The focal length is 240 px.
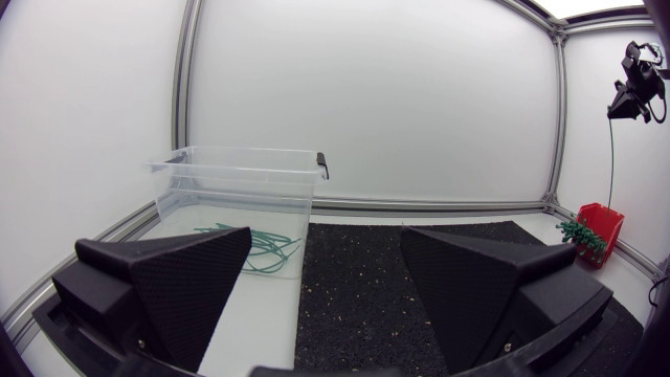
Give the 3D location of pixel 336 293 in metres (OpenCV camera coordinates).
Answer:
(0.016, 0.169, 0.296)

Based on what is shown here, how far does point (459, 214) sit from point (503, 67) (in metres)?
0.515

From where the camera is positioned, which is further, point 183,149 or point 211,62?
point 211,62

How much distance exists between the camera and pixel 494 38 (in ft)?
1.799

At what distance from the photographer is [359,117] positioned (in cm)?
60.5

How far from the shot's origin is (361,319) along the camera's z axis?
0.247 meters

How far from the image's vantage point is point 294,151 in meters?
0.450

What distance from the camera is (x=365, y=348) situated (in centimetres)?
20.3

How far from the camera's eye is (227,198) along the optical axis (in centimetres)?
29.5

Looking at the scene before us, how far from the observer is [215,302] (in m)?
0.070

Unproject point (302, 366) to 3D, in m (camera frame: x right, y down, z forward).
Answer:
(-0.023, 0.193, 0.176)

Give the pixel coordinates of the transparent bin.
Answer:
[246, 172]

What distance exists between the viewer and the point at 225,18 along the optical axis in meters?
0.526

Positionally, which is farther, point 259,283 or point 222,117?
point 222,117

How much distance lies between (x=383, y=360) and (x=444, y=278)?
7.79 inches

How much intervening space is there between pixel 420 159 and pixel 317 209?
0.318 m

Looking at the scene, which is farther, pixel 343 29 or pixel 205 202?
pixel 343 29

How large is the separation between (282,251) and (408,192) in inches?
17.55
